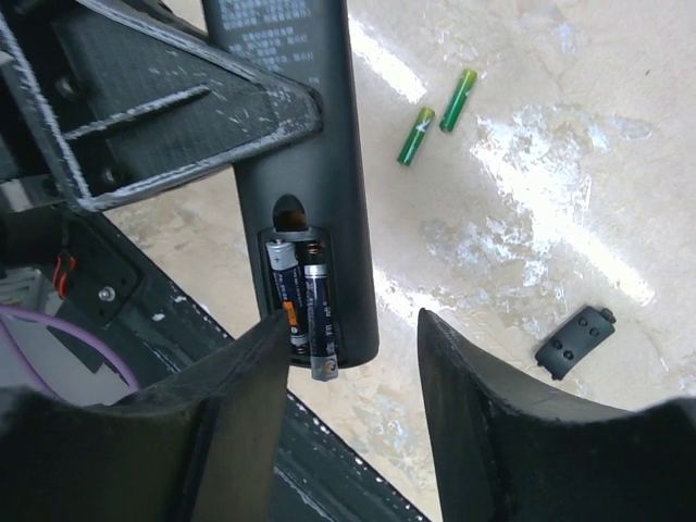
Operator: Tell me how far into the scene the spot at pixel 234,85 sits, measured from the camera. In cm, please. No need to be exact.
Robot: Somewhere near 13 centimeters.
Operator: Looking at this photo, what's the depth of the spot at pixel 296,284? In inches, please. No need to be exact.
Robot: Approximately 6 inches.
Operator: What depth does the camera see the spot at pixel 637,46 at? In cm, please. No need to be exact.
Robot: That's 28 centimeters.
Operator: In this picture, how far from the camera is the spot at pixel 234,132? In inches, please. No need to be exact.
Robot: Looks like 5 inches.
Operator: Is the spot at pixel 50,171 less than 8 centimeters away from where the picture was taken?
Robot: no
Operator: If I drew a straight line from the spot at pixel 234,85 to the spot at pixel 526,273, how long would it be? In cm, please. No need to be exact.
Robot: ~26 centimeters
